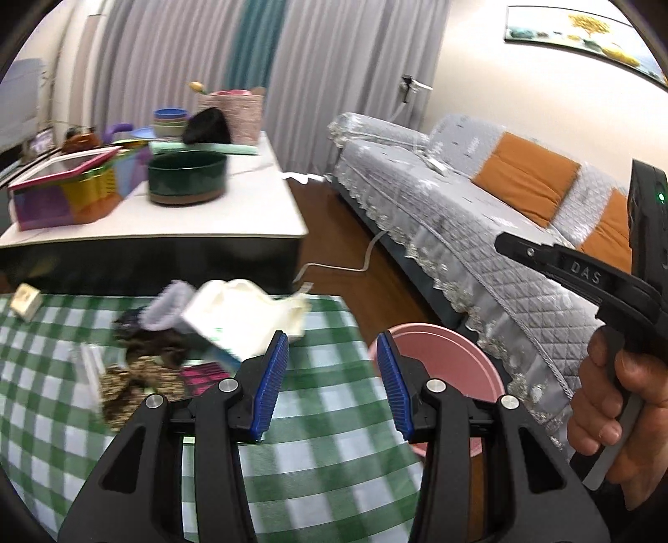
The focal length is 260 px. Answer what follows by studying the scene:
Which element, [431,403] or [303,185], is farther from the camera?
[303,185]

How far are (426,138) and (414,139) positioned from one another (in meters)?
0.147

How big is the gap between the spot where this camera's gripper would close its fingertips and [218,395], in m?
0.071

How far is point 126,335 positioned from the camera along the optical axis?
217mm

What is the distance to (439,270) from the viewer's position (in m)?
0.769

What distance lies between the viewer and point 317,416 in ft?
0.756

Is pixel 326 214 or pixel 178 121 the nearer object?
pixel 178 121

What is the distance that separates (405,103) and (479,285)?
1844 millimetres

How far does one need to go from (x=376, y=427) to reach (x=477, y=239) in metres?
0.589

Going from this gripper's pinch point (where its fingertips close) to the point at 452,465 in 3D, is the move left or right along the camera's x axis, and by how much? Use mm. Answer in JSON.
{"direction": "right", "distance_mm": 30}

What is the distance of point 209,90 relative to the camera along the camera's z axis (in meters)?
1.336

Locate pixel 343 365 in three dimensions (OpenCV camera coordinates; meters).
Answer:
(0.011, 0.109, 0.290)

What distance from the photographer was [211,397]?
70mm

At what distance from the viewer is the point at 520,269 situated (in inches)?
19.72

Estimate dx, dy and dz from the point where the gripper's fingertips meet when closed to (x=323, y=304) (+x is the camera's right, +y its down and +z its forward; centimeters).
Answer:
(-1.5, 1.1, 23.8)

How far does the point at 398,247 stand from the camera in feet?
3.320

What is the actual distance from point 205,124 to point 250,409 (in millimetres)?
709

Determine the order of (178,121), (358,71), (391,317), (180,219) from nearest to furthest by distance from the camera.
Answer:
1. (180,219)
2. (178,121)
3. (391,317)
4. (358,71)

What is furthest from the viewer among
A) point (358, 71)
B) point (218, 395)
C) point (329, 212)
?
point (358, 71)

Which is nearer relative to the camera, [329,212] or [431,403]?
[431,403]

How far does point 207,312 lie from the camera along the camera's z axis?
0.242 m

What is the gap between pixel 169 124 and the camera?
1.820 ft

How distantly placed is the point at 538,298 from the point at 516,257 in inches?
17.44

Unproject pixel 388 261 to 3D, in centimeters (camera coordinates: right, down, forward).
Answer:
(24.2, -4.9, 113.3)

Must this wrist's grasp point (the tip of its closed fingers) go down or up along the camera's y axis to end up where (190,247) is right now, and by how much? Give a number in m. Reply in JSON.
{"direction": "up", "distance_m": 0.065}

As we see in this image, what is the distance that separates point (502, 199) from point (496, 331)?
2.524ft

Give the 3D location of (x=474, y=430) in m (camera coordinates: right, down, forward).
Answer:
(0.047, 0.052, 0.064)
